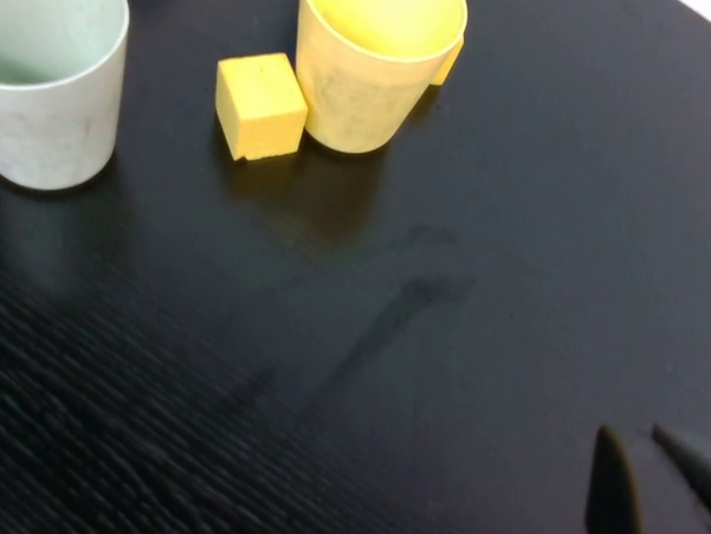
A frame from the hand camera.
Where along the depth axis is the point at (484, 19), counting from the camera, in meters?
Relative to the camera, the point at (484, 19) sits at a depth of 0.477 m.

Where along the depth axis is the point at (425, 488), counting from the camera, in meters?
Relative to the camera, the point at (425, 488) sits at a depth of 0.324 m.

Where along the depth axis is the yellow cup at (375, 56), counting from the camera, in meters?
Relative to the camera, the yellow cup at (375, 56) sits at a depth of 0.326 m.

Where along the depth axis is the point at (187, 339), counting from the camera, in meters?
Relative to the camera, the point at (187, 339) sits at a depth of 0.327 m.

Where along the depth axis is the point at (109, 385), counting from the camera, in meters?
Relative to the camera, the point at (109, 385) sits at a depth of 0.308 m.

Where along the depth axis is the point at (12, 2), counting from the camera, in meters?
Relative to the camera, the point at (12, 2) sits at a depth of 0.312 m.

